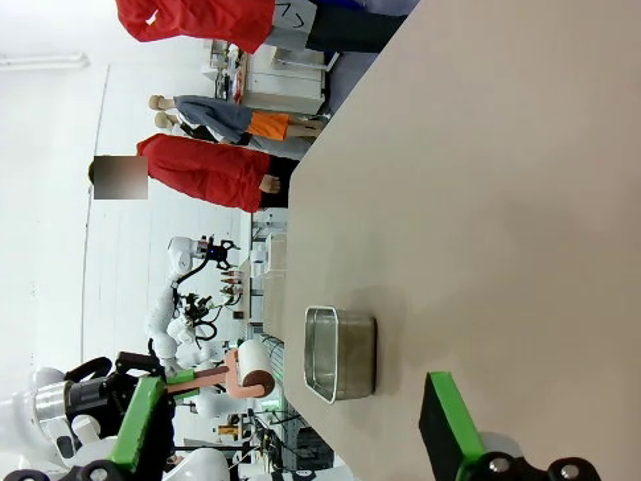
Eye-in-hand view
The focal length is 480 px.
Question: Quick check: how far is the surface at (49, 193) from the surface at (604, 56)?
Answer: approx. 4.94 meters

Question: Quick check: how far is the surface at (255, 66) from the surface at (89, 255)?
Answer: approx. 2.41 meters

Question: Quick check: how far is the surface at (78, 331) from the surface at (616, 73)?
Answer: approx. 4.72 meters

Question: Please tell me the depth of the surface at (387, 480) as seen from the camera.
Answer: approx. 0.52 meters

